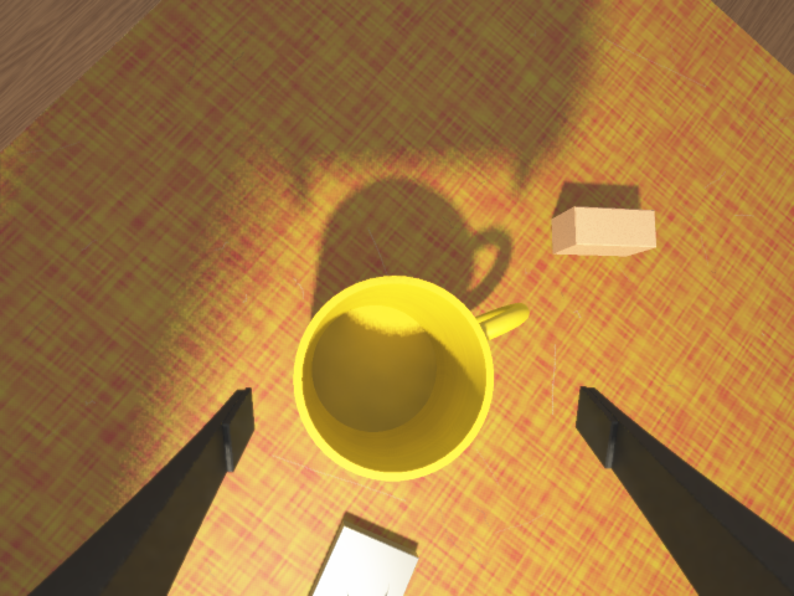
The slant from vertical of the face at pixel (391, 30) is 90 degrees.
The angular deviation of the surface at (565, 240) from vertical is 0 degrees.
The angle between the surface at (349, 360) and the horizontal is 0 degrees.
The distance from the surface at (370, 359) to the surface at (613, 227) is 0.178 meters.
